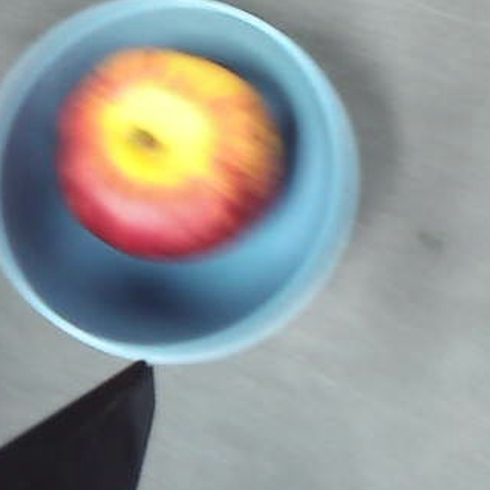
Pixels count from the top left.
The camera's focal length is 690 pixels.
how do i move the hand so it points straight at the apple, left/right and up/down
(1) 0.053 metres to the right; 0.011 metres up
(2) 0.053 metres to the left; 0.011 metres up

(2)

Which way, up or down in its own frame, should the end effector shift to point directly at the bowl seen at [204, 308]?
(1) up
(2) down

(2)

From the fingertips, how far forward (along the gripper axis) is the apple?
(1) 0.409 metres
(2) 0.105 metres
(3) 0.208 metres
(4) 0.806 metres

(2)

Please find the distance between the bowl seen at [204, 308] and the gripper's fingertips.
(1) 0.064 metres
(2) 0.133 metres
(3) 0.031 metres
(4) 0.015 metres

(2)

